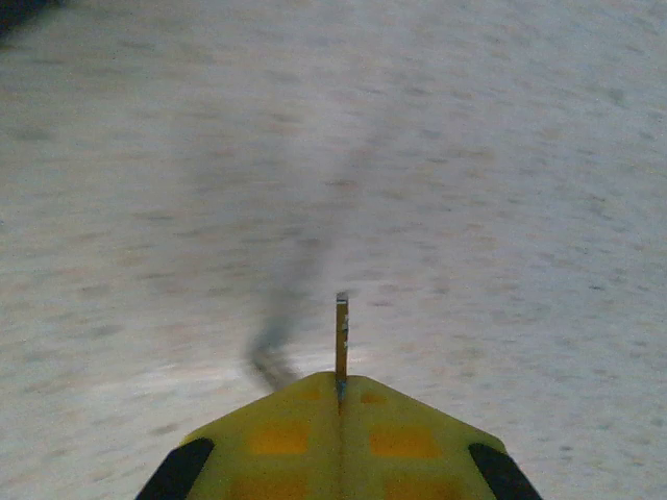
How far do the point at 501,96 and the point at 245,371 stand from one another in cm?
11.7

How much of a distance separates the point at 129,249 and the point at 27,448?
6.7cm

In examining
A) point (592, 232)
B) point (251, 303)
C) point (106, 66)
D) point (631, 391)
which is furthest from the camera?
point (631, 391)

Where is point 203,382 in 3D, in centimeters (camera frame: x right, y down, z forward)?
(-4.0, 4.1, 12.4)

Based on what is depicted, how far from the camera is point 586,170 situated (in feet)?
0.454

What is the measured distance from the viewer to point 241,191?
11.3cm

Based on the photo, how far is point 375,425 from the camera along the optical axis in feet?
0.226

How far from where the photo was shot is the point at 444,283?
0.445 ft

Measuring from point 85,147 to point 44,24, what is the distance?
0.028m

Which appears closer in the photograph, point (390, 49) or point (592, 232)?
point (390, 49)

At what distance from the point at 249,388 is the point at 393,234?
6.6 centimetres

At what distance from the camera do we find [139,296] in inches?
4.47

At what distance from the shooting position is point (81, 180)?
103 millimetres

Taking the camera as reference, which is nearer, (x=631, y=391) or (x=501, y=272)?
(x=501, y=272)

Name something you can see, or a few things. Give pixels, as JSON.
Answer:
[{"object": "key", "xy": [342, 334]}]

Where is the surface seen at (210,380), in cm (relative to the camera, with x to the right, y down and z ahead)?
(-3.8, 4.0, 12.4)

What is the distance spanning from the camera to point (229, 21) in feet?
0.337

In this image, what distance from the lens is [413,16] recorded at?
11.3 centimetres
